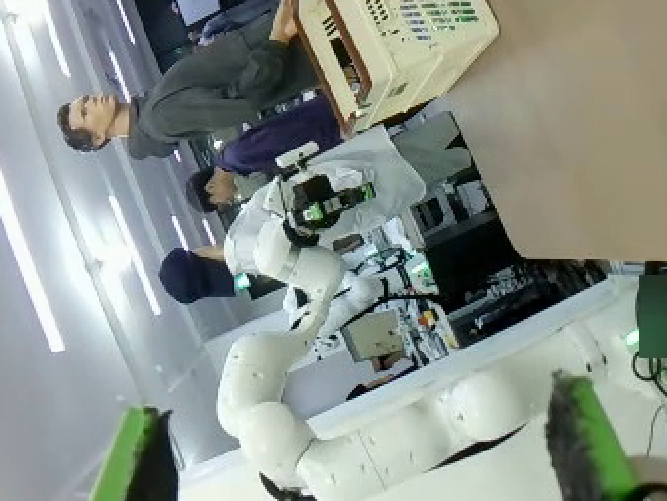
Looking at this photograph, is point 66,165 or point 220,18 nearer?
point 66,165

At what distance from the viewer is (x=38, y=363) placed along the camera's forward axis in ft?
9.84

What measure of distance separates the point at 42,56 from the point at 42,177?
1190mm

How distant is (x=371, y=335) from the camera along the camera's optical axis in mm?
4002

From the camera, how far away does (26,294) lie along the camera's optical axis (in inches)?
125.20

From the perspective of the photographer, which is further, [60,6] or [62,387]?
[60,6]

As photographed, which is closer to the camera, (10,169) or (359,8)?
(359,8)

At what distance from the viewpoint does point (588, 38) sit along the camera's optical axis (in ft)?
2.32

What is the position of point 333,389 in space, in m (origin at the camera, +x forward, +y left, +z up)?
(5.773, 0.006, -1.139)

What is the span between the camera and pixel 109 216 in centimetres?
493.6

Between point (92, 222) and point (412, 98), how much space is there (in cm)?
377.4

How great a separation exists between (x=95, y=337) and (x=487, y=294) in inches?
89.57

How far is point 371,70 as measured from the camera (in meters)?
0.91

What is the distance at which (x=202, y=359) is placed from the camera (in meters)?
5.72

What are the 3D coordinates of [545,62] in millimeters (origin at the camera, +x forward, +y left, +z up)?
(843, -265, 235)

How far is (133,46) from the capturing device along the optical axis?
19.350 feet

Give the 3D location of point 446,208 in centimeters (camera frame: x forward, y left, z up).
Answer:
(472.9, -75.6, 27.7)

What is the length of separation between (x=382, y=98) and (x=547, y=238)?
0.36 m

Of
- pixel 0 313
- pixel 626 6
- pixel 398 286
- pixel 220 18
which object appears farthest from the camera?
pixel 220 18

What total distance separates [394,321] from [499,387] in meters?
2.94

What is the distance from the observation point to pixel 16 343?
2868 mm

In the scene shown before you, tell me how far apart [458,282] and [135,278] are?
231.5 centimetres

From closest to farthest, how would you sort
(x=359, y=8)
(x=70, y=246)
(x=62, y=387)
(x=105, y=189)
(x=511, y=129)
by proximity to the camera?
(x=359, y=8)
(x=511, y=129)
(x=62, y=387)
(x=70, y=246)
(x=105, y=189)
